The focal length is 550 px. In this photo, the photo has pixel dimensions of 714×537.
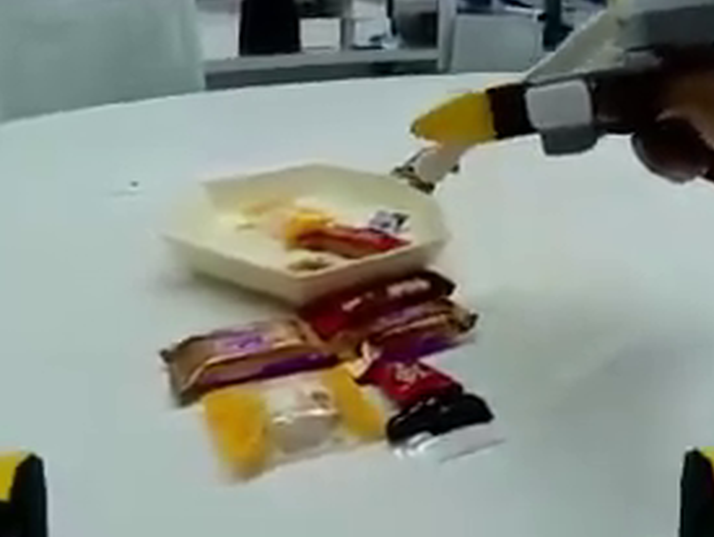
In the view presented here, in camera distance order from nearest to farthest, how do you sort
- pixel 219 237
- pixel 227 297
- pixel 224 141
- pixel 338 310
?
pixel 338 310
pixel 227 297
pixel 219 237
pixel 224 141

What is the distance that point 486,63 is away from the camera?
99.23 inches

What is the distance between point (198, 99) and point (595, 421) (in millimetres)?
1008

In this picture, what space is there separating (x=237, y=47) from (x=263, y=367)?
243.1 cm

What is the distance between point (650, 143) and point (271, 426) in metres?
0.236

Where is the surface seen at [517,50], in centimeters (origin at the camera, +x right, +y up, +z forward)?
(82.6, 109.9, 255.4)

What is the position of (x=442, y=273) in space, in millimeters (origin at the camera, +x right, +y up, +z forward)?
(62, -4, 394)

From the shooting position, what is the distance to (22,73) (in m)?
0.968

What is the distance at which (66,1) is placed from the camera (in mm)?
971

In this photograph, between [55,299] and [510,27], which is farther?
[510,27]

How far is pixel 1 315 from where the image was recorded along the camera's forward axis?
0.327m

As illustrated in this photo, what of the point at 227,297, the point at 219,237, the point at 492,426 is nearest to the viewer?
the point at 492,426

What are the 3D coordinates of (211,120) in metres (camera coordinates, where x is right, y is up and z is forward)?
(-0.241, 0.242, 0.861)

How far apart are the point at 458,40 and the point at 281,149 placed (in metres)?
2.044

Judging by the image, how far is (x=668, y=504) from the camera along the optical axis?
0.198 metres

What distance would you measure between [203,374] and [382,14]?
8.971ft

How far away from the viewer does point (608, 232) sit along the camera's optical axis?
463mm

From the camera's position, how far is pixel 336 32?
2.598 meters

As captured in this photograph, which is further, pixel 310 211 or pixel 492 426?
pixel 310 211

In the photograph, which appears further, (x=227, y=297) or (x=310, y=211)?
(x=310, y=211)

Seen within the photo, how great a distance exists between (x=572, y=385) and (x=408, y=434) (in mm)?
100

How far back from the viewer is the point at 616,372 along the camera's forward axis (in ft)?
0.935

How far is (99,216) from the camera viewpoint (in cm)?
48.8
